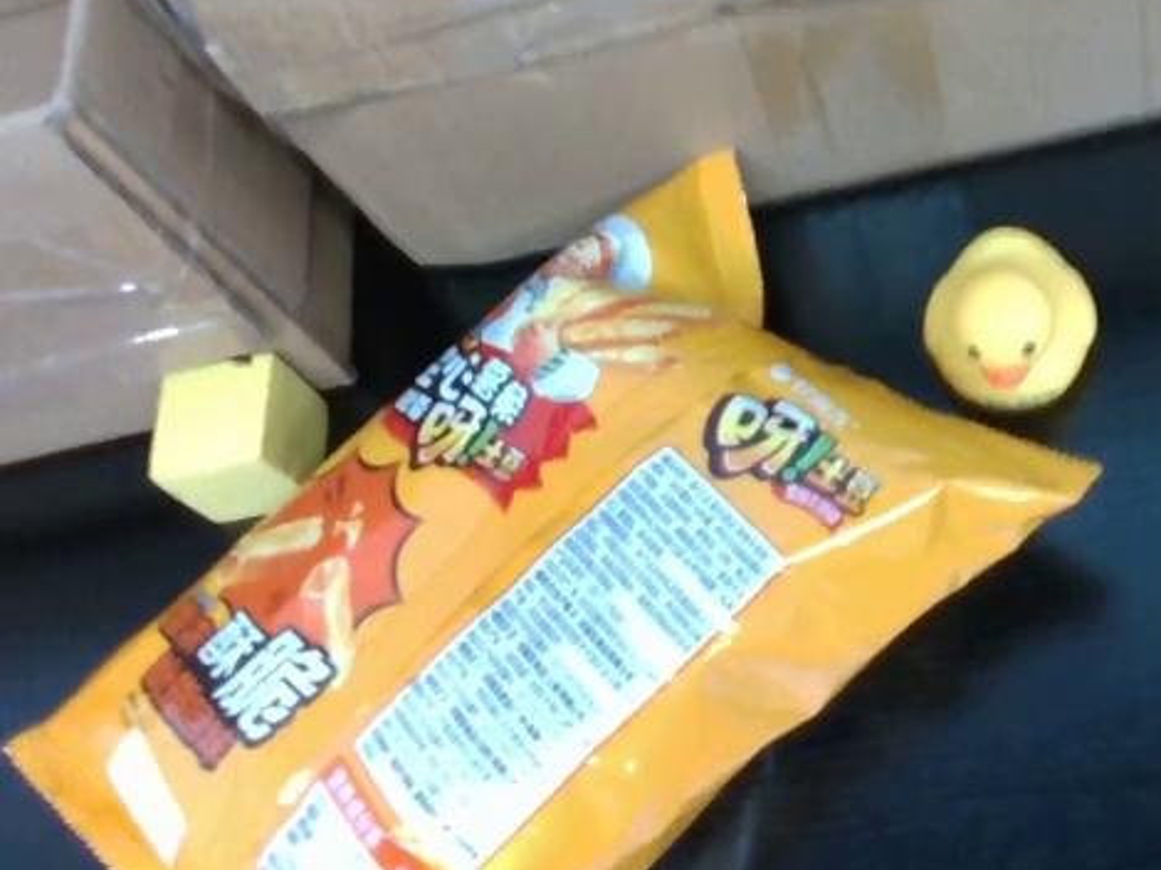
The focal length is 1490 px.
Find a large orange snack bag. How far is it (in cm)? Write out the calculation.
Pixel: (628, 535)
Endpoints: (380, 416), (712, 796)
Apparent size = sqrt((712 - 380)**2 + (796 - 416)**2) = 505 px
Real size ~ 13.2 cm
Depth = focal length * real size / apparent size = 1490 * 13.2 / 505 = 38.9 cm
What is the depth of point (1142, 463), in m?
0.41
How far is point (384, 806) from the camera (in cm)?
33.8
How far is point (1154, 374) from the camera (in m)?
0.42
